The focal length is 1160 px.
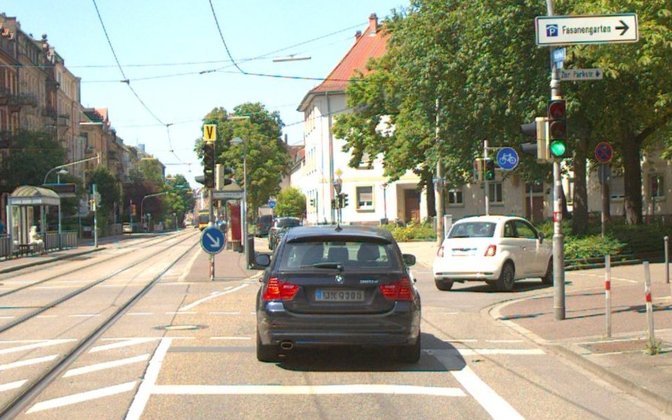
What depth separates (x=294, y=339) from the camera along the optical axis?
446 inches

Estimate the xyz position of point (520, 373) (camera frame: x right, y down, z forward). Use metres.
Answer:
(1.82, 1.53, 11.39)

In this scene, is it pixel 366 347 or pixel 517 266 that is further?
pixel 517 266

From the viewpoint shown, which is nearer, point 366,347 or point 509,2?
point 366,347

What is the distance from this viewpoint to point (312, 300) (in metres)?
11.3

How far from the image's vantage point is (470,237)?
23.6 m

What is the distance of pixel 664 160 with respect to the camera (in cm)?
7171

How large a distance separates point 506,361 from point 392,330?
1724 mm

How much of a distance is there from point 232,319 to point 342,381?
6.73 metres

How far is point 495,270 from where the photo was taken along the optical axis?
2319 cm

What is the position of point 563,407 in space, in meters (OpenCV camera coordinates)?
(1.86, 1.54, 9.44)

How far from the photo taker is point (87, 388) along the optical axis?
34.0ft

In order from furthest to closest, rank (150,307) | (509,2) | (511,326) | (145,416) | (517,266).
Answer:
(509,2)
(517,266)
(150,307)
(511,326)
(145,416)

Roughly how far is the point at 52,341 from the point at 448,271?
34.7ft

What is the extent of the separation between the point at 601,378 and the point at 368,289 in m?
2.43

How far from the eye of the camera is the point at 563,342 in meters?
13.6

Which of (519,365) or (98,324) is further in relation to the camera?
(98,324)

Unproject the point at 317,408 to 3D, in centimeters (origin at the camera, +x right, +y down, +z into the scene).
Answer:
(-15, 153, 935)

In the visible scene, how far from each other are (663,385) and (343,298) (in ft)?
10.4

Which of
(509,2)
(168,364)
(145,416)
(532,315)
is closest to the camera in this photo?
(145,416)

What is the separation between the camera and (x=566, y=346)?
43.6 ft

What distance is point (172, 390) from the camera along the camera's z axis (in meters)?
10.3

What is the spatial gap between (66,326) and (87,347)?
308 centimetres
